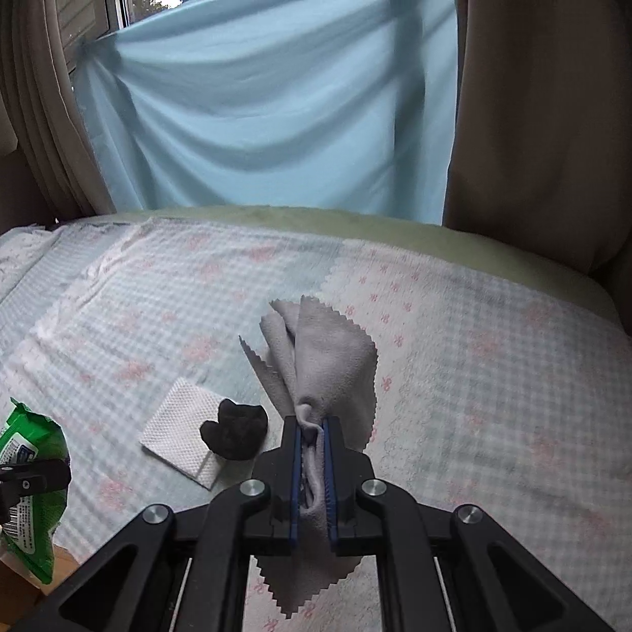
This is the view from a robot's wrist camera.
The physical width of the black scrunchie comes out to 0.062 meters.
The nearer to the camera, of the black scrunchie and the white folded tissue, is the black scrunchie.
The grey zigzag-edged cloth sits 0.138 meters from the camera.
